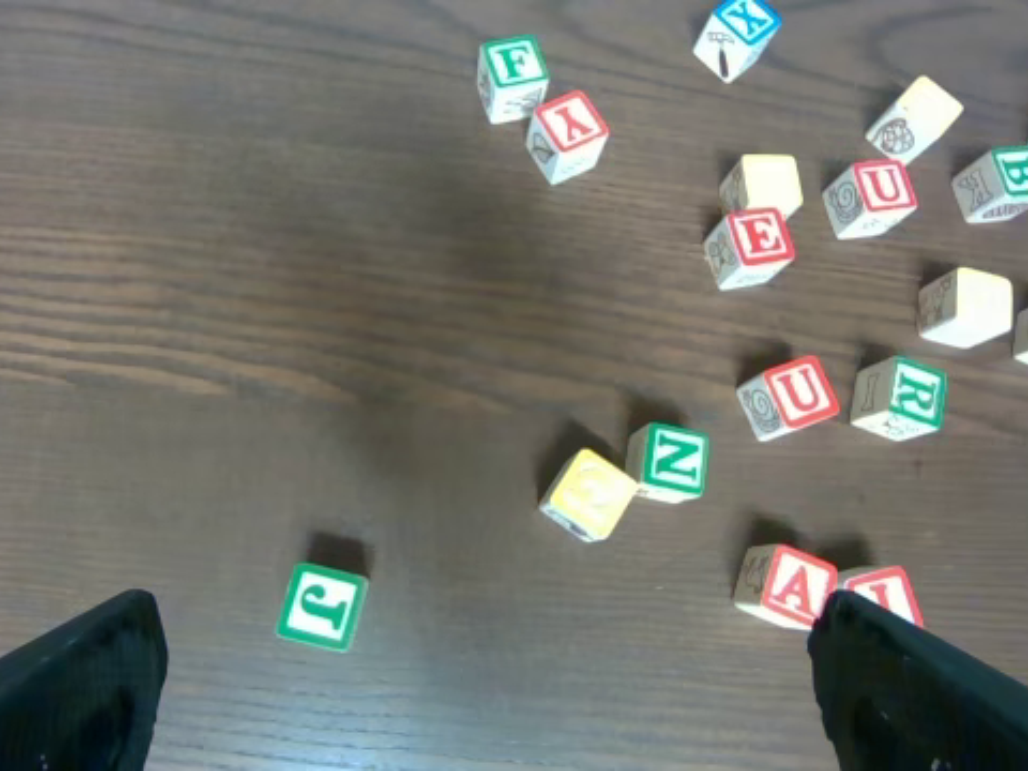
I'd like to know the width of the cube near 789,399. Measure in cm. Format: JSON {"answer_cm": 4.0}
